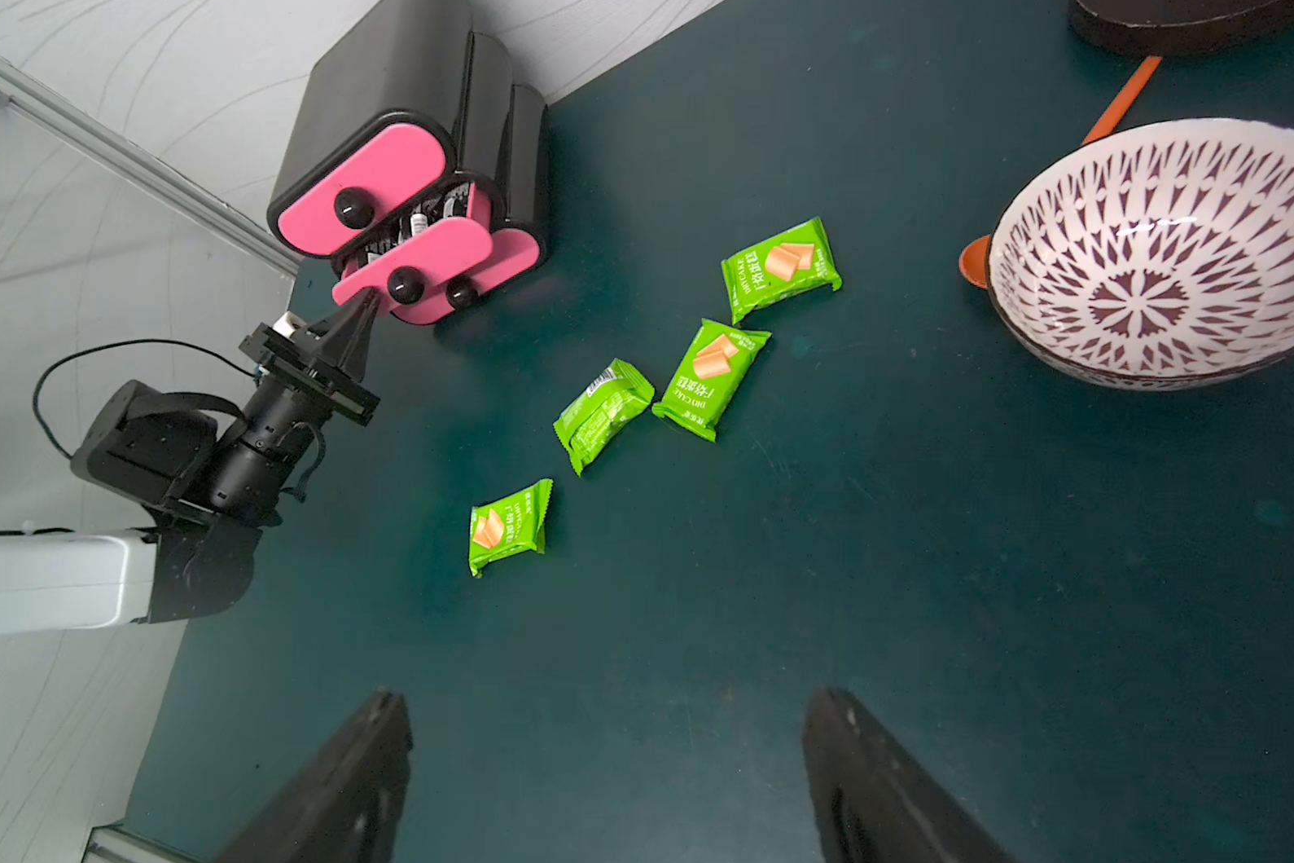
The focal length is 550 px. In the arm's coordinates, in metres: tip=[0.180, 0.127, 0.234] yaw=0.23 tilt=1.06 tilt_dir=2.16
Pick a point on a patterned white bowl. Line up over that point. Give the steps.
Patterned white bowl: pixel (1173, 263)
Going straight down, the gripper lands at: (850, 738)
Error right in the image ≈ 0.180 m
Error up in the image ≈ 0.182 m
Image right, in the arm's axes = (cos(yaw), sin(yaw)) = (cos(0.23), sin(0.23)) = (0.974, 0.228)
Image up, in the arm's axes = (-sin(yaw), cos(yaw)) = (-0.228, 0.974)
Move = error right × image right + error up × image up = 0.180 × (0.974, 0.228) + 0.182 × (-0.228, 0.974) = (0.134, 0.218) m
Target = tip + move = (0.180, 0.127) + (0.134, 0.218) = (0.314, 0.345) m
Distance to move = √(0.134² + 0.218²) = 0.256 m
Lined up to begin with (within 0.02 m)? 0.256 ≥ 0.02, so no
